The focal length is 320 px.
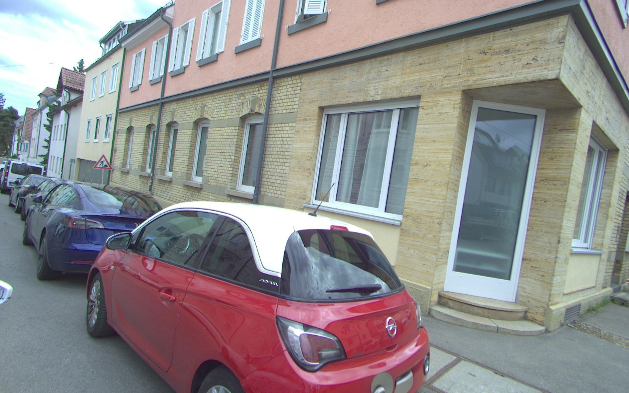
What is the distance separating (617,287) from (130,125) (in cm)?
1879

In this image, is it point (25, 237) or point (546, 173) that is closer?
point (546, 173)

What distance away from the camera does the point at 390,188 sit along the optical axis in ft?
18.4

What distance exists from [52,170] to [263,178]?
33.1 meters

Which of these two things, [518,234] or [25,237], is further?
[25,237]

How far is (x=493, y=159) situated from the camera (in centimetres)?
496

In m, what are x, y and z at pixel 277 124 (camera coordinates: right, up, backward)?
(-0.89, 1.81, -7.58)

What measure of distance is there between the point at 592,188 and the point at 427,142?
3.89 m

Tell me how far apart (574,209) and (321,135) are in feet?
14.6

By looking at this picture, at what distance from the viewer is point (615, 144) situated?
6030 millimetres

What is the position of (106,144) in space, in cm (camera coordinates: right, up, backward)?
(-1189, 330, -1837)

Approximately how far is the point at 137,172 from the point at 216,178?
6.98 metres

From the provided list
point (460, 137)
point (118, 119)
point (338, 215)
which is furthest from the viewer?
point (118, 119)

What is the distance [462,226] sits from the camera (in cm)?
500

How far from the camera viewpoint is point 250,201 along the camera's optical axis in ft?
26.5

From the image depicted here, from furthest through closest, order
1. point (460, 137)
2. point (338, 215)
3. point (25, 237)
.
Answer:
1. point (25, 237)
2. point (338, 215)
3. point (460, 137)

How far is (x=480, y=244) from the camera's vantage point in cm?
1887

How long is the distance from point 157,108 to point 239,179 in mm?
6768

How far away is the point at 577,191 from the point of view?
188 inches

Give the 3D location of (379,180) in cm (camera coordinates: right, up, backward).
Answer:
(118, 44, -598)

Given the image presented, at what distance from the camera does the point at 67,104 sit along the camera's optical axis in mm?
26150

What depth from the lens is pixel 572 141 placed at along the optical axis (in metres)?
4.60

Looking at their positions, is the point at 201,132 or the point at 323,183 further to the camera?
the point at 201,132
